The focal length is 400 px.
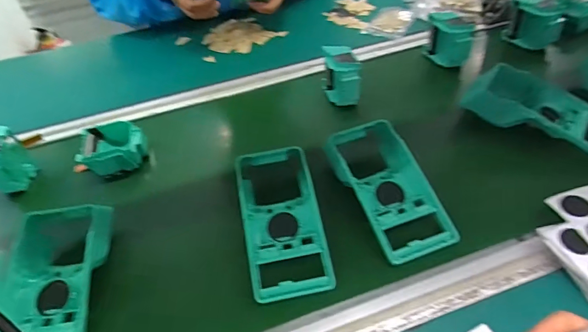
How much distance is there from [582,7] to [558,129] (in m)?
0.37

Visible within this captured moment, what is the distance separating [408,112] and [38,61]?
2.640 feet

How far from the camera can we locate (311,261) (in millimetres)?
418

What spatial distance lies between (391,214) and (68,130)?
48.4 cm

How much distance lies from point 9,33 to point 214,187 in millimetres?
1412

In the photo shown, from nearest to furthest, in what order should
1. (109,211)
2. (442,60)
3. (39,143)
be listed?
(109,211)
(39,143)
(442,60)

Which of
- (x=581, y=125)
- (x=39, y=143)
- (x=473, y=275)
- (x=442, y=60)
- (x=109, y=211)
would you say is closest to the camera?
(x=473, y=275)

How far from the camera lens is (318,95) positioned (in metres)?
0.65

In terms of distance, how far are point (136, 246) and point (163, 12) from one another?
21.10 inches

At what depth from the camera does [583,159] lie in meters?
0.53

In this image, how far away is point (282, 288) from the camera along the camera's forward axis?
40.1 centimetres

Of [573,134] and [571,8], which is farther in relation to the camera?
[571,8]

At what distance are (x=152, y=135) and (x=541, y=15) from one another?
645 millimetres

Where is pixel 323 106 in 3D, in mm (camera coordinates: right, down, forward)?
(47, -92, 630)

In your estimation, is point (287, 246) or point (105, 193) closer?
point (287, 246)

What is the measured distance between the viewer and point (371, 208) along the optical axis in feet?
1.48

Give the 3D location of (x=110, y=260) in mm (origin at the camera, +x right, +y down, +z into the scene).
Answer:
(-203, 104, 449)

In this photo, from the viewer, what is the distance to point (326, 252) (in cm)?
41.6

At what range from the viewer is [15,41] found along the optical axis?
148.4 centimetres

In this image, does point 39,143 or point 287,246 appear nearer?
point 287,246

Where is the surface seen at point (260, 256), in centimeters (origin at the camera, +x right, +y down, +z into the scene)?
(-3.5, 9.5, 42.3)

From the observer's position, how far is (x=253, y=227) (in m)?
0.45

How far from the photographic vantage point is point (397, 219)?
1.446 ft
